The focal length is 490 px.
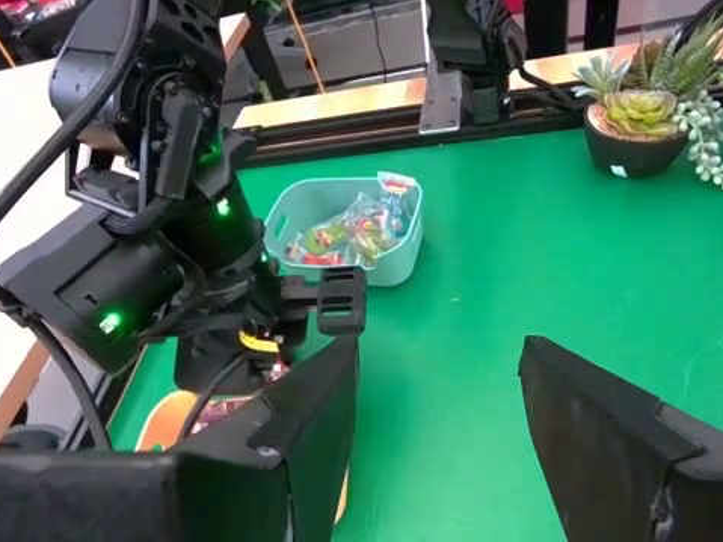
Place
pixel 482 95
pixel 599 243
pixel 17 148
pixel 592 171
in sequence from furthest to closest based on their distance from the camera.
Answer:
pixel 17 148
pixel 482 95
pixel 592 171
pixel 599 243

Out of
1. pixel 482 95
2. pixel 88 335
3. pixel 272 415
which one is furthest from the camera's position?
pixel 482 95

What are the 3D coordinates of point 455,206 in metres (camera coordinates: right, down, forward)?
(0.102, -0.070, 0.528)

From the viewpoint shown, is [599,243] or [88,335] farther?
[599,243]

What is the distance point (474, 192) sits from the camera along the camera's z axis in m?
0.53

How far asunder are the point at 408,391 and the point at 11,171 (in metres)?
0.82

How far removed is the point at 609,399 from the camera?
0.234 ft

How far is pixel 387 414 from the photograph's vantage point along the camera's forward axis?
391 mm

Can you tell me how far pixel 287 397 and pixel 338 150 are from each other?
1.954 ft

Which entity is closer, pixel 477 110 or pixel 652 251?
pixel 652 251

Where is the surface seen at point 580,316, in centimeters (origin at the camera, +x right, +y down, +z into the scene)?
(18.3, 3.8, 40.1)

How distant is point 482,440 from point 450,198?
0.895 ft

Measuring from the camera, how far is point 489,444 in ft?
1.16

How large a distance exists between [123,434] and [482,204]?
1.359 feet

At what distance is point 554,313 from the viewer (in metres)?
0.41

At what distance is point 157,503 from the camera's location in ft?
0.12

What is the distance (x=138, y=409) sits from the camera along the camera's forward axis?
1.512ft

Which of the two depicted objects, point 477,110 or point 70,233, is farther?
point 477,110

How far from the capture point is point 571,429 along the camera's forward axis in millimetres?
78

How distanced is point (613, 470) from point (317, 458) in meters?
0.04

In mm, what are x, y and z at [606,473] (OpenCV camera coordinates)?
(35, 29, 68)

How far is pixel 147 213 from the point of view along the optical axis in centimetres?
23.6

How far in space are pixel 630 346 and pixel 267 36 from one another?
262.8 centimetres
